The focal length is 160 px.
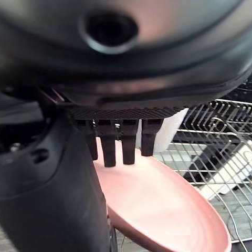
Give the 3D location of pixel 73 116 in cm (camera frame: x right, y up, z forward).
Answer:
(-2.6, 0.5, 7.8)

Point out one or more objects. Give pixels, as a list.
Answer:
- pink plate (160,205)

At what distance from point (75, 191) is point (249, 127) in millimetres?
729

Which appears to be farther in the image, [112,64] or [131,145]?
[131,145]

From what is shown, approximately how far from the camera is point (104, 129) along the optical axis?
12.9cm

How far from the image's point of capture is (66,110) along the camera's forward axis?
0.226ft

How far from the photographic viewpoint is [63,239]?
64mm

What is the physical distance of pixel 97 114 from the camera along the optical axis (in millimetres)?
87

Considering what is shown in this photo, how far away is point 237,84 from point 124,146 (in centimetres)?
11.3

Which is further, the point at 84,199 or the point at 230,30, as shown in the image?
the point at 84,199

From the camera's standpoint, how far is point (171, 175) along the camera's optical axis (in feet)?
0.810

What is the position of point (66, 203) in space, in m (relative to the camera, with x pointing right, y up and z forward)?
(-0.024, -0.031, 0.063)

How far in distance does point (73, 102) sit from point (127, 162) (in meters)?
0.136

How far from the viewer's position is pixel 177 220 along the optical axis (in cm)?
19.1

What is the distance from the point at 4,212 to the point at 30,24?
6.3 centimetres

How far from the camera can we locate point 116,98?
0.062 meters

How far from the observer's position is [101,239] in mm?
83

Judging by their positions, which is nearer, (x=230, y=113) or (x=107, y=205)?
(x=107, y=205)
